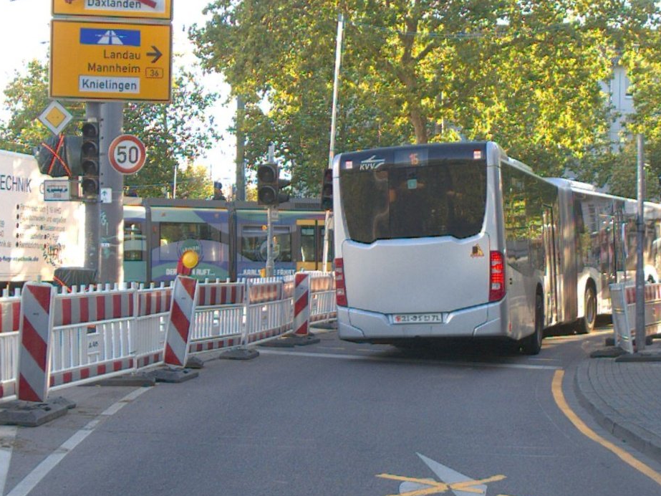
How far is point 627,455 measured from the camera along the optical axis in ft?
31.1

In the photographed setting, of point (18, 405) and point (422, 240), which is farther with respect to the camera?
point (422, 240)

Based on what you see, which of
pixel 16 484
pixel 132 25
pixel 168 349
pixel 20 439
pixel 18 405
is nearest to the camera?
pixel 16 484

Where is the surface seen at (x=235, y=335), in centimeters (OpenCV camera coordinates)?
(-141, 123, 1699)

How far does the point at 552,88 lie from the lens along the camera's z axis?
1254 inches

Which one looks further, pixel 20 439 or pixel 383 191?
pixel 383 191

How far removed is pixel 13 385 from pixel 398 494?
4.30 m

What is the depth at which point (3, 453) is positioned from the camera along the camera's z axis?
27.7 ft

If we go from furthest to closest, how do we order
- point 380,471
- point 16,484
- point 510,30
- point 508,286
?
1. point 510,30
2. point 508,286
3. point 380,471
4. point 16,484

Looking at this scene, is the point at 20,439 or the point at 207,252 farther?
the point at 207,252

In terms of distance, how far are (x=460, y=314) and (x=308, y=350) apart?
343cm

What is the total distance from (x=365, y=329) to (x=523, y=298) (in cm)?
224

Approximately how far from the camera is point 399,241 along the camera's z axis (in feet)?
53.5

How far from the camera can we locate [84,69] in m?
17.8

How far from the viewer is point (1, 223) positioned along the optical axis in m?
23.0

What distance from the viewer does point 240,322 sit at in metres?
17.2

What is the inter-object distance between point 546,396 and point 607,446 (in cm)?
348

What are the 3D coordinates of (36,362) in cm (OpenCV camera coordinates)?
(-264, 98, 1027)

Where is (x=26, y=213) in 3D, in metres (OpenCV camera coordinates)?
(-6.34, -0.69, 23.86)

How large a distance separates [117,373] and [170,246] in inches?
1053

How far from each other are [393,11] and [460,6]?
1754 mm

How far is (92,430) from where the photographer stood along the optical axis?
31.9ft

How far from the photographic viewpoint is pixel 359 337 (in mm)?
16439
